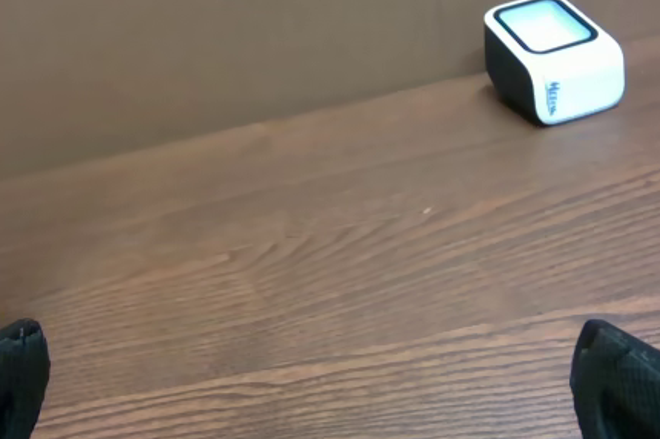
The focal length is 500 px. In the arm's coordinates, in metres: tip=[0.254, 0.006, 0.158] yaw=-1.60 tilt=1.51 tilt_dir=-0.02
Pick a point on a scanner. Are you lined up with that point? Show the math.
Scanner: at (553, 56)
Going straight down, the gripper lands: below the picture
Offset right in the picture: about 0.208 m
Offset up in the picture: about 0.370 m
Picture right, in the arm's axes = (cos(yaw), sin(yaw)) = (cos(-1.60), sin(-1.60)) = (-0.029, -1.000)
Picture up, in the arm's axes = (-sin(yaw), cos(yaw)) = (1.000, -0.029)
Move = offset right * picture right + offset up * picture up = 0.208 * (-0.029, -1.000) + 0.370 * (1.000, -0.029) = (0.364, -0.219) m
Target = tip + move = (0.254, 0.006) + (0.364, -0.219) = (0.618, -0.213) m
Distance to move = sqrt(0.364^2 + (-0.219)^2) = 0.425 m
Lined up (within 0.02 m)? 0.425 >= 0.02, so no
